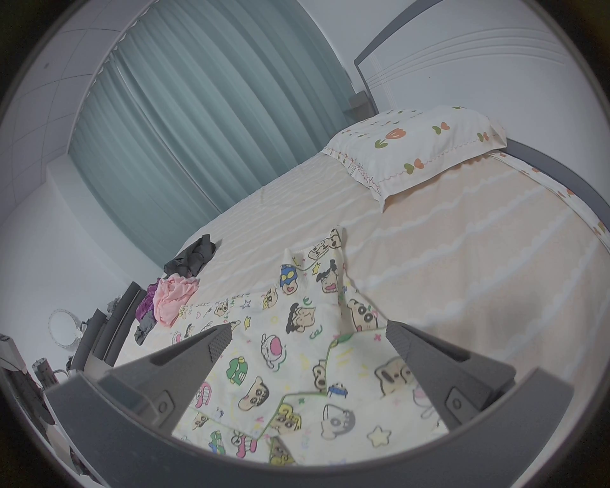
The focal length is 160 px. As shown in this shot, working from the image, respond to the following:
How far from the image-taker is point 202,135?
112.4 cm

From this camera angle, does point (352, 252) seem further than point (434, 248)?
Yes

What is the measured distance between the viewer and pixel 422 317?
14.7 centimetres

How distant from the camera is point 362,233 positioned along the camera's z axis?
0.286 metres

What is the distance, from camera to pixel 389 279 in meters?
0.200

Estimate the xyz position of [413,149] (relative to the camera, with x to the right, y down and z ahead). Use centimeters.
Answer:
(22.5, -19.5, 27.2)

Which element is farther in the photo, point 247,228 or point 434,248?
point 247,228

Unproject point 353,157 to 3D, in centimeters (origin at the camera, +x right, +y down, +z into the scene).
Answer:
(15.1, -26.9, 46.3)

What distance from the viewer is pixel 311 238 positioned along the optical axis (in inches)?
14.15

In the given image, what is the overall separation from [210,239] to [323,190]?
74.3 centimetres

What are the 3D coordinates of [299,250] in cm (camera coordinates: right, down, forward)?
(-1.0, 1.3, 35.1)

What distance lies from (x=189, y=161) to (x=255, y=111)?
76.8 centimetres

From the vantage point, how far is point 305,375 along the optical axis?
0.153 m

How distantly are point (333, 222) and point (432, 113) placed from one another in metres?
0.378

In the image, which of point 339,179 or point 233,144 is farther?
point 233,144

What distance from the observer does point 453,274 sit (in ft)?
0.512

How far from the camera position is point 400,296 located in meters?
0.177

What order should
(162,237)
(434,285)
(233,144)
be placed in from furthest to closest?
(162,237) → (233,144) → (434,285)

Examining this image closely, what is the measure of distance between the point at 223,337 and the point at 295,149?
1.472 meters

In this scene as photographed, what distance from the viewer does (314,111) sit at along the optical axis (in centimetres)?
112.2

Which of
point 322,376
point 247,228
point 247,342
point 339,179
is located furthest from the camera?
point 247,228

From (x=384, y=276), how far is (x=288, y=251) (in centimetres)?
18.0

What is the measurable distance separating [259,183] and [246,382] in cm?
149.9
